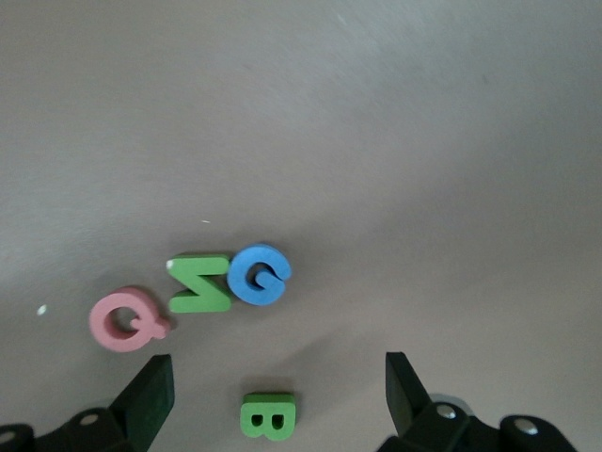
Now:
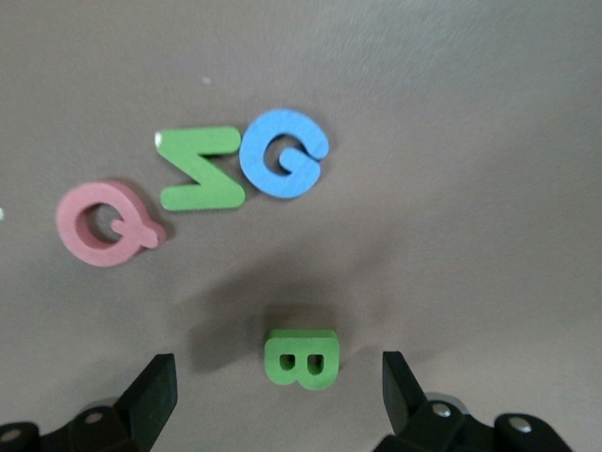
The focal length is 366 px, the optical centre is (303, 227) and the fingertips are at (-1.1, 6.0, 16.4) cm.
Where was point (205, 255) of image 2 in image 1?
[199, 343]
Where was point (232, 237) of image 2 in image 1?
[220, 330]
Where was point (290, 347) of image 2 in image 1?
[259, 409]
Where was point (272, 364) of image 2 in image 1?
[245, 422]
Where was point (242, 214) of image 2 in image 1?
[227, 313]
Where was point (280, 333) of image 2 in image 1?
[252, 399]
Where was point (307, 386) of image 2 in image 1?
[271, 438]
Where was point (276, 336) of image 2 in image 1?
[249, 401]
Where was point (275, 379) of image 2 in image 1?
[247, 433]
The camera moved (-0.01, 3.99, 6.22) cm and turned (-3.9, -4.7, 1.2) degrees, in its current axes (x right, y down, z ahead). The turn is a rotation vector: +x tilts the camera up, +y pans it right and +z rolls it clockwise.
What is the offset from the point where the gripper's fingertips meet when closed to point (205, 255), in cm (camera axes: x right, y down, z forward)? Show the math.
Match in image 1: (199, 343)
Lens distortion: small
Corrected for the turn = (199, 343) rotated by (3.9, 4.7, -1.2) degrees = (234, 316)
Parallax in y = 316 − 255 = 61 px
Pixels from centre = 316 − 227 = 89 px
Depth = (focal length × move down − pixels from centre × move ahead) ÷ parallax = (366 × 3.99 − 89 × 6.22) ÷ 61 = (1460.34 − 553.58) ÷ 61 = 906.76 ÷ 61 = 14.9 cm
Right of the camera = (x − centre x) × depth ÷ focal length = (205 − 303) × 14.9 ÷ 366 = -4.0 cm
Down from the camera = (y − centre y) × depth ÷ focal length = (255 − 227) × 14.9 ÷ 366 = 1.1 cm
Offset = (right, down, depth) − fingertips = (-4.0, 1.1, 14.9) − (-1.1, 6.0, 16.4) = (-2.9, -4.9, -1.5) cm
Between the fingers? no
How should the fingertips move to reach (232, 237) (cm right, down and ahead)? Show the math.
Match in image 1: (220, 330)
Lens distortion: small
Corrected for the turn = (220, 330) rotated by (3.9, 4.7, -1.2) degrees = (254, 304)
Parallax in y = 304 − 237 = 67 px
Pixels from centre = 304 − 227 = 77 px
Depth = (focal length × move down − pixels from centre × move ahead) ÷ parallax = (366 × 3.99 − 77 × 6.22) ÷ 67 = (1460.34 − 478.94) ÷ 67 = 981.4 ÷ 67 = 14.6 cm
Right of the camera = (x − centre x) × depth ÷ focal length = (232 − 303) × 14.6 ÷ 366 = -2.8 cm
Down from the camera = (y − centre y) × depth ÷ focal length = (237 − 227) × 14.6 ÷ 366 = 0.4 cm
Offset = (right, down, depth) − fingertips = (-2.8, 0.4, 14.6) − (-1.1, 6.0, 16.4) = (-1.7, -5.6, -1.8) cm
Between the fingers? no
